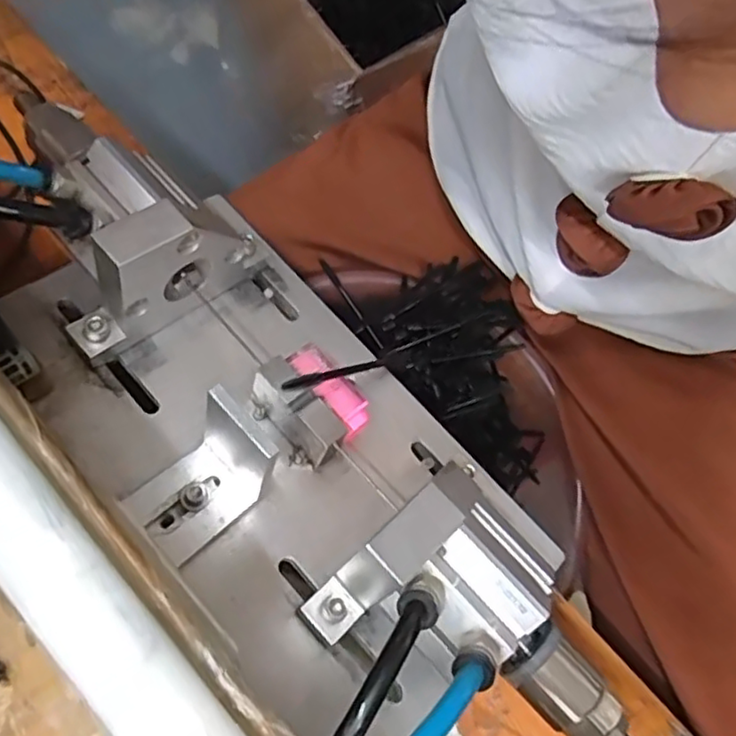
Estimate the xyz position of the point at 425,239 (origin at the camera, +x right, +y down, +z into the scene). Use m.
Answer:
(0.048, -0.107, 0.539)

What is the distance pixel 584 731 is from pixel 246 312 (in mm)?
246

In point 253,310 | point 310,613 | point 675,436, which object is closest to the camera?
point 310,613

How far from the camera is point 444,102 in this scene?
48.0cm

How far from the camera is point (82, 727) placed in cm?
18.3

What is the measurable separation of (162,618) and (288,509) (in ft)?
0.36

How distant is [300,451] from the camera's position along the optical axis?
1.013ft

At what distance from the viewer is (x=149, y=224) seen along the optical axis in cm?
27.4

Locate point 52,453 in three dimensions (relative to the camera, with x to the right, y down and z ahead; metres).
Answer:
(-0.101, 0.028, 0.208)

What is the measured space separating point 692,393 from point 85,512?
41.0cm

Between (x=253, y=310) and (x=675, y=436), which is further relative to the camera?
(x=675, y=436)

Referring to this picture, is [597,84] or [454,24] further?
[454,24]

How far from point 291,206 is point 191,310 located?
20.9 cm

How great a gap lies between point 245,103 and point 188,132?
88 mm

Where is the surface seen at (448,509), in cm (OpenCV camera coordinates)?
(3.1, 5.4, 24.7)

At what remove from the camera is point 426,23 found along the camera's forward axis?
1.00m

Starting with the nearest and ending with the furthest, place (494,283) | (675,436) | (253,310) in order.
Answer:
(253,310) → (675,436) → (494,283)

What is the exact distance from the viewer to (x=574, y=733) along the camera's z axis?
25.1 cm

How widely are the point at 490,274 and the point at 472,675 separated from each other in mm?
391

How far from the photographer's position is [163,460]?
0.29 meters

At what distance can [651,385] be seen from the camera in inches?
18.39

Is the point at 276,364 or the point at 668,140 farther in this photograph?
the point at 276,364

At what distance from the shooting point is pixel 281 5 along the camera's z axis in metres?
0.75
